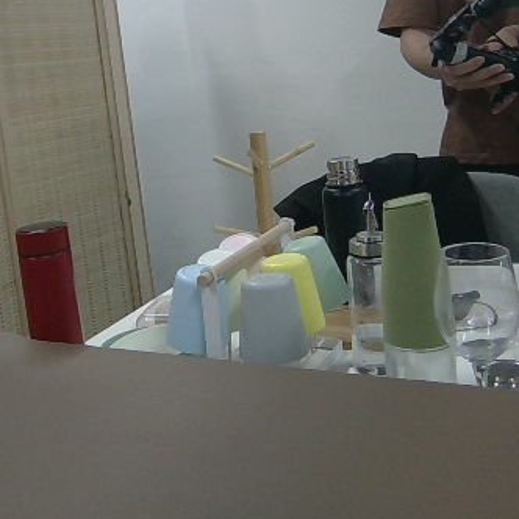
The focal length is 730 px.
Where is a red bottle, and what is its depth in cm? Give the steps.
Location: (41, 243)
Endpoints: (24, 288), (73, 280)
Size in pixels = √((73 − 24)² + (288 − 280)²) = 50 px
True size ≈ 5.8 cm
Depth = focal length × true size / size in pixels = 730 × 5.8 / 50 = 84.7 cm
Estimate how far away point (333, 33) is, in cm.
256.5
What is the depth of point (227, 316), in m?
0.801
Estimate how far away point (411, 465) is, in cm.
50.4
